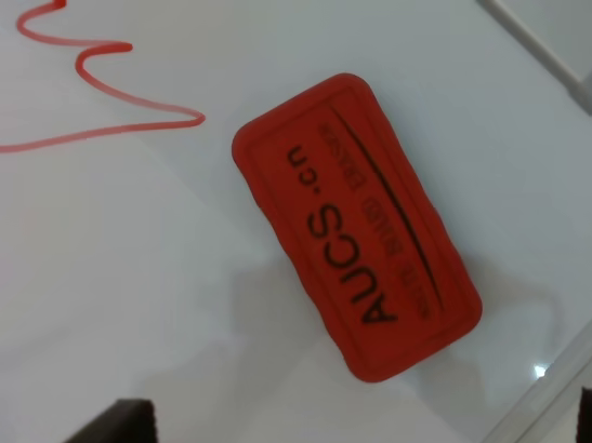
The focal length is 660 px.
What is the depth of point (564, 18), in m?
0.27
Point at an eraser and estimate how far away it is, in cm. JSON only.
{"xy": [400, 289], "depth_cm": 25.5}
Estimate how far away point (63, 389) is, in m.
0.26
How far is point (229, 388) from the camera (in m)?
0.27
